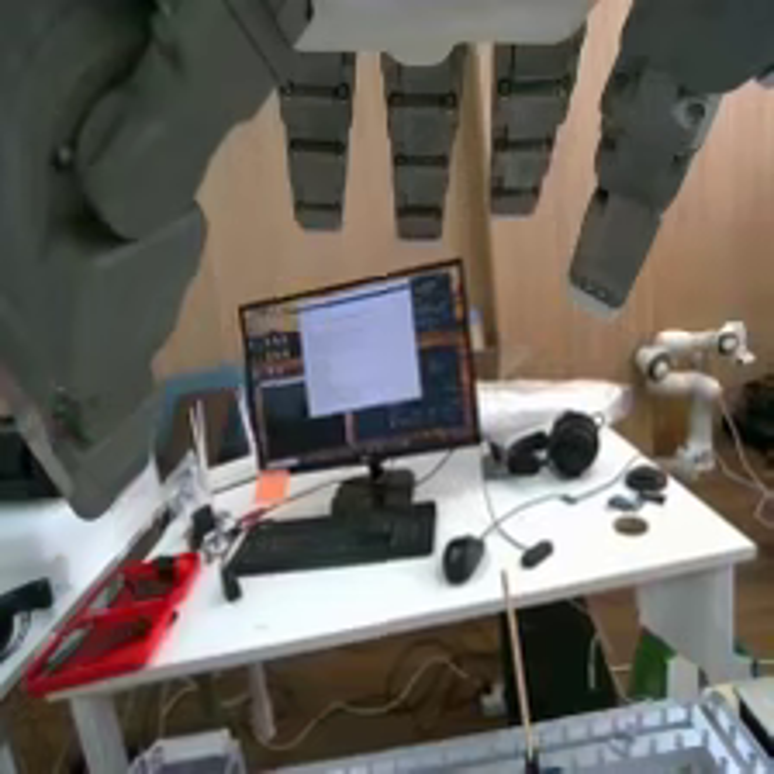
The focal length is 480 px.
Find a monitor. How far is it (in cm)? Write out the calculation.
Position in the image: (361, 367)
Edges: (250, 399), (466, 353)
Apparent size = √((466 − 250)² + (399 − 353)²) = 221 px
Actual size ≈ 52.2 cm
Depth = focal length × actual size / apparent size = 480 × 52.2 / 221 = 113.4 cm
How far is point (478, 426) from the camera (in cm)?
106.6
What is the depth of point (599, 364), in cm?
253.5
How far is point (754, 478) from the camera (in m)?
2.38
